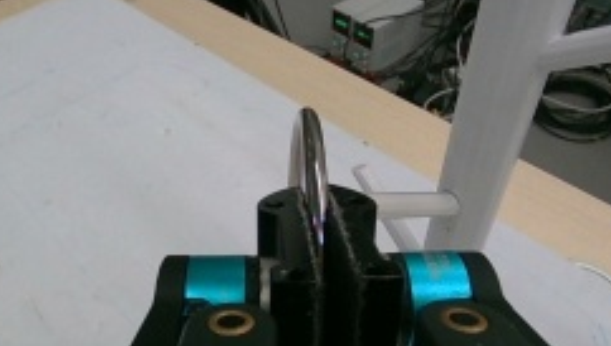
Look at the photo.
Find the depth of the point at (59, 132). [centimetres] 41.8 cm
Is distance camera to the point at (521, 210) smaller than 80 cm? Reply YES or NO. YES
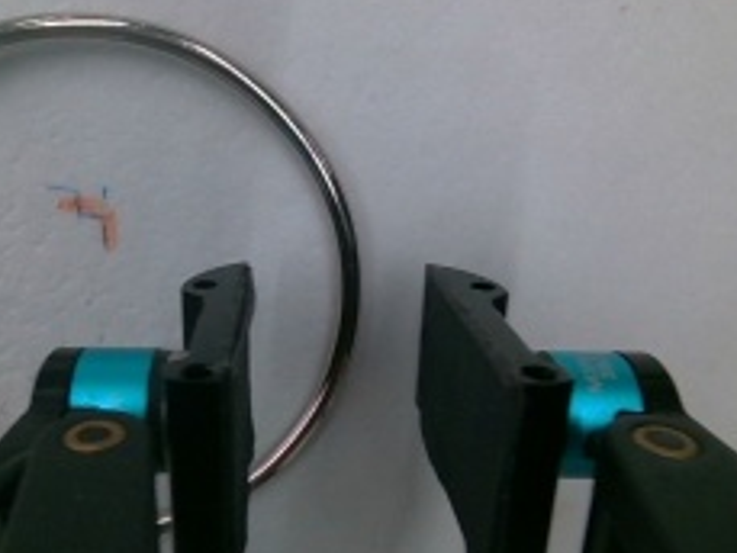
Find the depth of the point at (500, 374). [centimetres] 7.4 cm
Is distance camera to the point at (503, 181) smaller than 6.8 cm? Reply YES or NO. NO
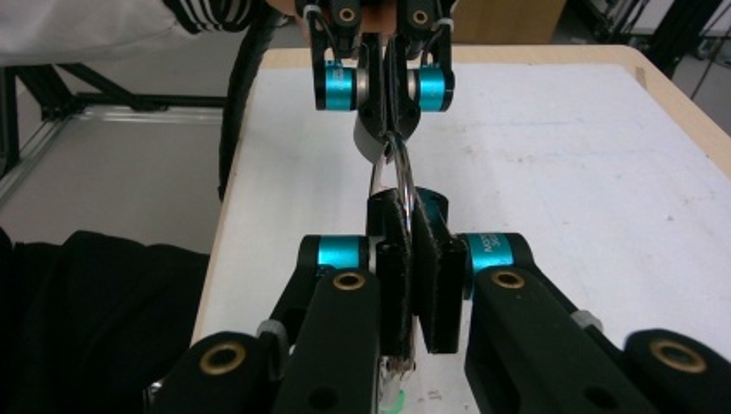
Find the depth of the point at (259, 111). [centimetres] 44.1 cm
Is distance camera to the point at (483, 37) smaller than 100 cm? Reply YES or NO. NO
